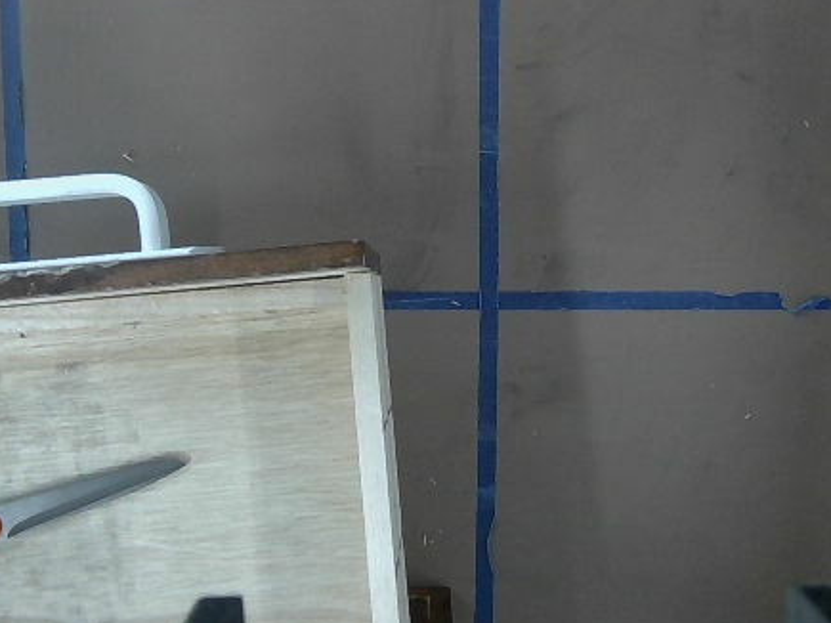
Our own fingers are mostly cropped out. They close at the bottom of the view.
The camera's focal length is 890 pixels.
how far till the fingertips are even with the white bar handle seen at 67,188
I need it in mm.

Measured along the approach axis, the fingertips are short of the white bar handle seen at 67,188 by 166 mm.

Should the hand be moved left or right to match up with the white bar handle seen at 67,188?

The side of the gripper that the white bar handle seen at 67,188 is on is the left.

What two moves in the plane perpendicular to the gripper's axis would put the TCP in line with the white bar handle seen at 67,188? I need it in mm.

To line the gripper up with the white bar handle seen at 67,188 in its own frame, it should move 149 mm to the left and 76 mm up.

